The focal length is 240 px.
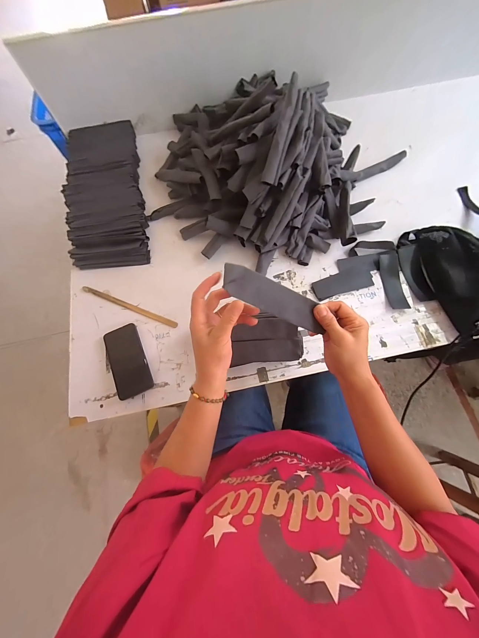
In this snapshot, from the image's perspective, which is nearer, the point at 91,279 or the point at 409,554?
the point at 409,554

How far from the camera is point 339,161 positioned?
1.913 ft

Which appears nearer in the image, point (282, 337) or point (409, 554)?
point (409, 554)

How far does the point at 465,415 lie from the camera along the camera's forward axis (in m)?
1.230

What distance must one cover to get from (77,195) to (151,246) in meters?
0.248

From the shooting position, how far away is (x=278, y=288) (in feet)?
1.122

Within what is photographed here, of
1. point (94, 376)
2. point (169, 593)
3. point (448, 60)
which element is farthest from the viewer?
point (448, 60)

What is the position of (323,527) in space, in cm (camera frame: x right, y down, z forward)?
(8.3, 20.6, 23.5)

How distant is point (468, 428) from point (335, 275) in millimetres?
1281

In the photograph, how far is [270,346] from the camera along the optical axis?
497 millimetres

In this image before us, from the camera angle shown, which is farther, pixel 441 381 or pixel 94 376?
pixel 441 381

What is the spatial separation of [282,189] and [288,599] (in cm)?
62.2

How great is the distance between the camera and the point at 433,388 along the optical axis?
1.274 metres

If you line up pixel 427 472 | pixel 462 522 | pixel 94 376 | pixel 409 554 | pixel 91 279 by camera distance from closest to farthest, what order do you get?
pixel 409 554, pixel 462 522, pixel 427 472, pixel 94 376, pixel 91 279

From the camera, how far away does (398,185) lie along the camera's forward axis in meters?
0.716

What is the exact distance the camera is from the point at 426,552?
8.63 inches

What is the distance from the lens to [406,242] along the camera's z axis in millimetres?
612

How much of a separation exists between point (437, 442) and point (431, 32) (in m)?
1.793

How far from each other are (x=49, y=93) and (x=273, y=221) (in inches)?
28.05

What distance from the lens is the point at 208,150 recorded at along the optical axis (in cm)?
59.3

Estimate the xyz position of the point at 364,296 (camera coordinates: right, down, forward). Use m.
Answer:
(0.313, -0.057, 0.598)

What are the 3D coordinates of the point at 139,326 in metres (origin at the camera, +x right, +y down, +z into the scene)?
(-0.245, 0.019, 0.581)

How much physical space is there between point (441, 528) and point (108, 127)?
1179 millimetres
